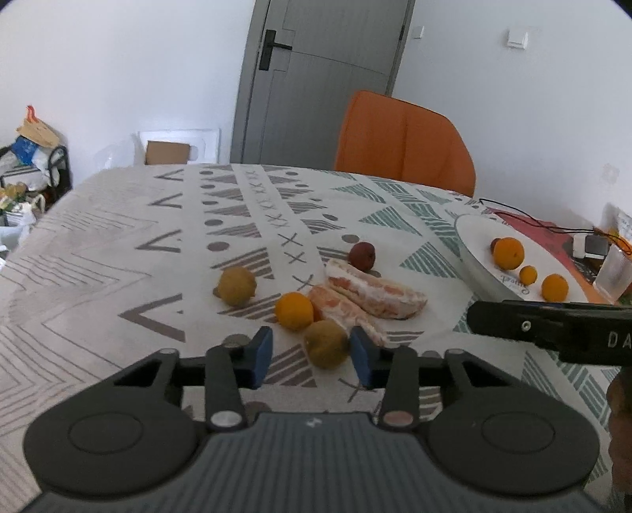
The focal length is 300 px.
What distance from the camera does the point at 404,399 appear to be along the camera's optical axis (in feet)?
0.22

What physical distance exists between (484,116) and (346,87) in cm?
81.8

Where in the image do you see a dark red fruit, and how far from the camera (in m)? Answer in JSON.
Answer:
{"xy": [362, 256], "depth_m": 0.250}

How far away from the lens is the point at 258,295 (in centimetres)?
20.8

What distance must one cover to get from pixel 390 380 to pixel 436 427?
0.086 feet

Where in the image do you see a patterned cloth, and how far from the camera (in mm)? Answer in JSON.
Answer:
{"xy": [119, 257], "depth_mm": 202}

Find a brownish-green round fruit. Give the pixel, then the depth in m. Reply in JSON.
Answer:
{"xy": [326, 343], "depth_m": 0.157}

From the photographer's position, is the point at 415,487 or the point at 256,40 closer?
the point at 415,487

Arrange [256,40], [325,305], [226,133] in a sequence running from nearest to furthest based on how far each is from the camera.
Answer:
[325,305], [256,40], [226,133]

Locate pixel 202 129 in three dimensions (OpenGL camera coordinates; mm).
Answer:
(-596, 720, -1374)

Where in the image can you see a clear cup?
[612, 272]

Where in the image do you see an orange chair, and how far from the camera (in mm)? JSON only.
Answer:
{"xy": [403, 142], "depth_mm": 756}

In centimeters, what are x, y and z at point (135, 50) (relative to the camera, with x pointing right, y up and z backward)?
(-90.4, 108.3, -98.2)

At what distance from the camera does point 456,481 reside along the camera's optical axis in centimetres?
3.9

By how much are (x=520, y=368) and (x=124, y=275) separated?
0.32m

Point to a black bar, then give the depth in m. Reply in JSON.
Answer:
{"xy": [553, 330], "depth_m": 0.097}

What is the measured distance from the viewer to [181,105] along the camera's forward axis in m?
1.26

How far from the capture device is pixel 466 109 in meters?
1.03

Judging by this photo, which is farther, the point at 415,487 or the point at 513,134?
the point at 513,134

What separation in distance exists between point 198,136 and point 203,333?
4.945 feet

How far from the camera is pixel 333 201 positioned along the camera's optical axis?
1.190 ft

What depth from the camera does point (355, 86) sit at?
1453 mm

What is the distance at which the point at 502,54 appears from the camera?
76.8 centimetres
